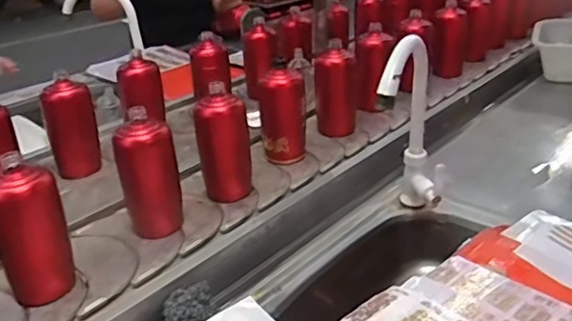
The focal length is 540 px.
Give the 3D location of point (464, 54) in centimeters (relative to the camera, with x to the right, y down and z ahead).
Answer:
(46.5, -27.7, 139.4)

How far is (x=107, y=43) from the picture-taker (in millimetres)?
2269

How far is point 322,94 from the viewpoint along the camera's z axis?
3.415 feet

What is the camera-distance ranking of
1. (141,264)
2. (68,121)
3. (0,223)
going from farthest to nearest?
(68,121) → (141,264) → (0,223)

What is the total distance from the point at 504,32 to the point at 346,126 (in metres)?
0.814

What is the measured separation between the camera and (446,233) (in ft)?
2.835

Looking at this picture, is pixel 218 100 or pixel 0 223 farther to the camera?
pixel 218 100

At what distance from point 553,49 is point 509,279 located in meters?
0.859

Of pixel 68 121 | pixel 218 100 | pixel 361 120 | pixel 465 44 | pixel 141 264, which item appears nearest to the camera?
pixel 141 264

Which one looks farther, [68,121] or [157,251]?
[68,121]

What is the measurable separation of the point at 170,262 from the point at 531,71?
1.115 meters

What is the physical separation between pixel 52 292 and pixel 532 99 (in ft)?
3.871

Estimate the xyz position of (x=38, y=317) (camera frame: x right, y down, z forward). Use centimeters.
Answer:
(-29.5, 18.6, 66.5)

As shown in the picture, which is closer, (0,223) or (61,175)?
(0,223)

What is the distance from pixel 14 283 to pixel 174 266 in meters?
0.193

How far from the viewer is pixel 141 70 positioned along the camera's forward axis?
101.6 cm

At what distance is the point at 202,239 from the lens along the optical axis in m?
0.786

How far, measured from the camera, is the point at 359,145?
1.010 meters

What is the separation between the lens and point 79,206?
853 mm

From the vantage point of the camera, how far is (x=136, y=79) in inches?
39.68

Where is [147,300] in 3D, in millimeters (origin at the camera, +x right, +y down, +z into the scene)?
(-170, 170, 683)

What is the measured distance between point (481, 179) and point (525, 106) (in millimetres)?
579

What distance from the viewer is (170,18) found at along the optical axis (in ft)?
6.436
